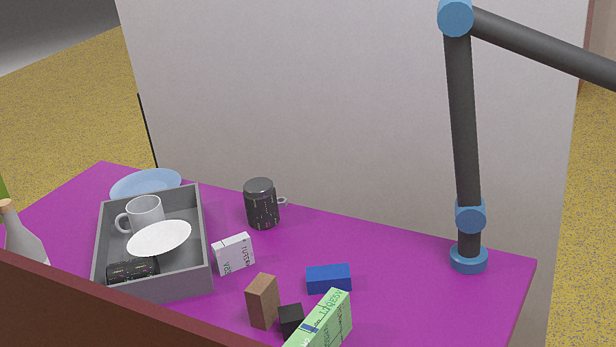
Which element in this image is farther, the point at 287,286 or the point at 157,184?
the point at 157,184

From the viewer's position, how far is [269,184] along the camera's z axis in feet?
5.036

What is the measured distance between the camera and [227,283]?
140.3 cm

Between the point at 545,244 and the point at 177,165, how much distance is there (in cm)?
127.5

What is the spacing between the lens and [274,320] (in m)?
1.279

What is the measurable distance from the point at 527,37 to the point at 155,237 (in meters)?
0.956

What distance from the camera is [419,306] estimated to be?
1.273 metres

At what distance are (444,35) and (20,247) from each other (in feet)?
3.077

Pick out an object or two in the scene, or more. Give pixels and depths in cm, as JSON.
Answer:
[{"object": "mug", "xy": [142, 218], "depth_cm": 153.4}, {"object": "block", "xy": [290, 319], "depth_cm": 121.1}, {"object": "box", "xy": [262, 301], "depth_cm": 122.1}, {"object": "plate", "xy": [159, 237], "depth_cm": 148.9}]

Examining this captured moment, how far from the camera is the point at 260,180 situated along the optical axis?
155.7 centimetres

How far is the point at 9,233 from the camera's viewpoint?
4.077ft

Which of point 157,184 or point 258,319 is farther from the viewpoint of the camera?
point 157,184

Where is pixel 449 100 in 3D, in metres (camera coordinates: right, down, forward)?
(0.273, -0.139, 1.172)

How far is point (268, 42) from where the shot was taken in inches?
68.59

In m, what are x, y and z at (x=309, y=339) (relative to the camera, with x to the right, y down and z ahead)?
(0.002, 0.298, 1.094)

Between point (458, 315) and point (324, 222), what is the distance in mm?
452

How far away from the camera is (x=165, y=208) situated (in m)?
1.677

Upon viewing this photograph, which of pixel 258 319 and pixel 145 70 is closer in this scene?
pixel 258 319
